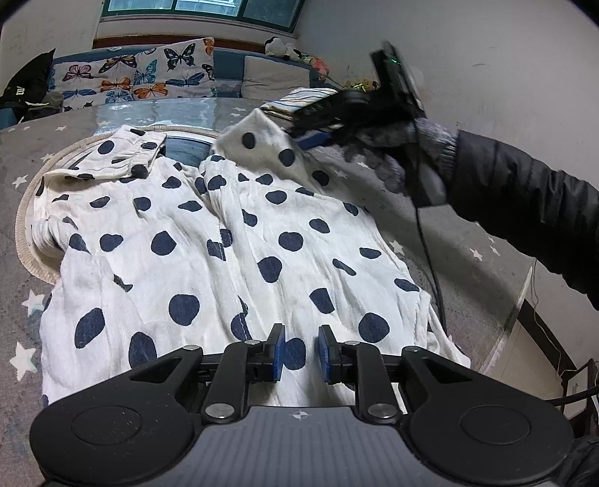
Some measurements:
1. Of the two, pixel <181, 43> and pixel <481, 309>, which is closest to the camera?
Pixel <481, 309>.
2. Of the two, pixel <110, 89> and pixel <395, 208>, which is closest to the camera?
Pixel <395, 208>.
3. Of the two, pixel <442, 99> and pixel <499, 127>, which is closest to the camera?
Pixel <499, 127>.
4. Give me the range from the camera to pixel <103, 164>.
0.233 m.
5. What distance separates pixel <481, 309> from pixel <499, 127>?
1.664 m.
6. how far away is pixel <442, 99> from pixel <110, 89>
2.147 m.
